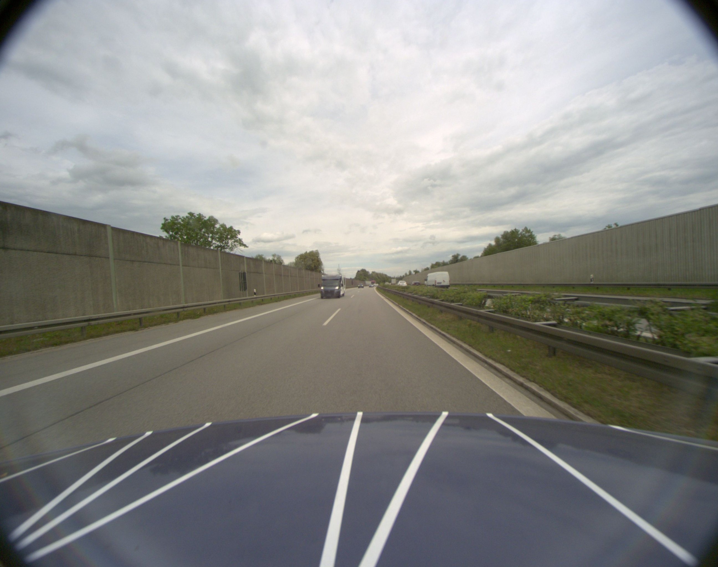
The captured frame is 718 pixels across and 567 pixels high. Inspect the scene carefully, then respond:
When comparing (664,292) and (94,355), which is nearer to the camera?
(94,355)

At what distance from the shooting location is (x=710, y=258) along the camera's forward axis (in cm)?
1270

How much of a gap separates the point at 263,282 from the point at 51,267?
57.3ft

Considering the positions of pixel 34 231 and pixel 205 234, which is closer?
pixel 34 231

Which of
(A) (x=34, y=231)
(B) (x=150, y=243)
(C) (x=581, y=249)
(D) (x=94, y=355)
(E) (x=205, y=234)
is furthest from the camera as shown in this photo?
(E) (x=205, y=234)

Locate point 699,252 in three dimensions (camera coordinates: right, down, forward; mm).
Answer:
(17592, -1748, 13093)

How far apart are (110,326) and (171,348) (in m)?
3.37

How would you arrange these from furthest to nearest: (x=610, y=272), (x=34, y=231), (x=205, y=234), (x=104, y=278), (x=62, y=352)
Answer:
(x=205, y=234), (x=610, y=272), (x=104, y=278), (x=34, y=231), (x=62, y=352)

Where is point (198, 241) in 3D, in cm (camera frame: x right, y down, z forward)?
(-2416, -675, 3759)

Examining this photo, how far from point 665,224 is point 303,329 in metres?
20.9

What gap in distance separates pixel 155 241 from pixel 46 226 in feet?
14.7

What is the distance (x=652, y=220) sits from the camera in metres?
15.1

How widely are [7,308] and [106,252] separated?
11.9ft

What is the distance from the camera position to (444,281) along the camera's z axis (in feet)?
104

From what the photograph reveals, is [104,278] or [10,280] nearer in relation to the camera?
[10,280]

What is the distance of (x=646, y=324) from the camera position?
356 centimetres

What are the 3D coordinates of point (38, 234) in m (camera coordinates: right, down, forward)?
(-10.55, -1.69, 8.26)

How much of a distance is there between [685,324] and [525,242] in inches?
3275

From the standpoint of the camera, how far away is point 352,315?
43.1ft

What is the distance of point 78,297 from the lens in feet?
30.5

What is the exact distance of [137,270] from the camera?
11.8 metres

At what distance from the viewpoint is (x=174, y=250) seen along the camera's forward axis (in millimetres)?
14134

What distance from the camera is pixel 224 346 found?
7.04 m
